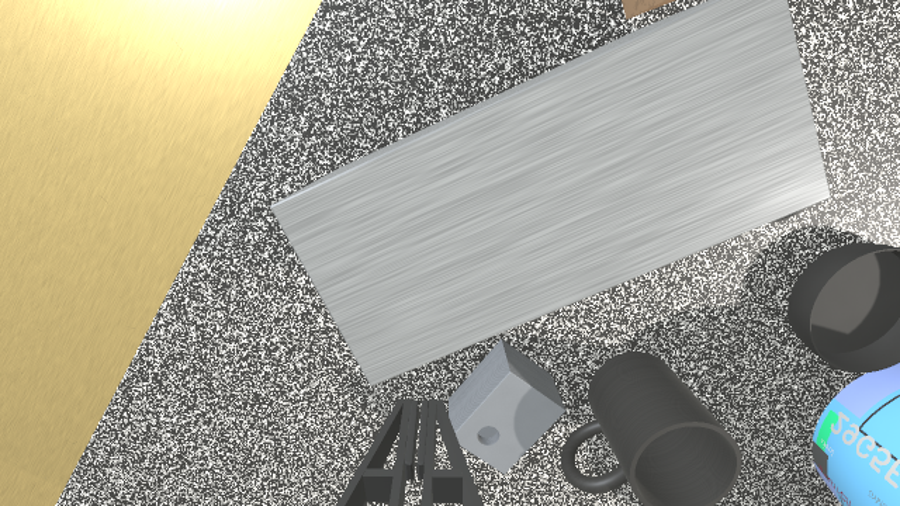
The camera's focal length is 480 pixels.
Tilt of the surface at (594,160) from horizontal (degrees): 0
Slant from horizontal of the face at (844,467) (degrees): 82
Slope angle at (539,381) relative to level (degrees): 90
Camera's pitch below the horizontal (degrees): 74
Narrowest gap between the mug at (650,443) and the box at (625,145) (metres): 0.12
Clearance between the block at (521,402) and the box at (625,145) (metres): 0.07
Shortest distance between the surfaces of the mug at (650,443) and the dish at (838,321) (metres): 0.09
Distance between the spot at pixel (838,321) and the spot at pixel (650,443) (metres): 0.16
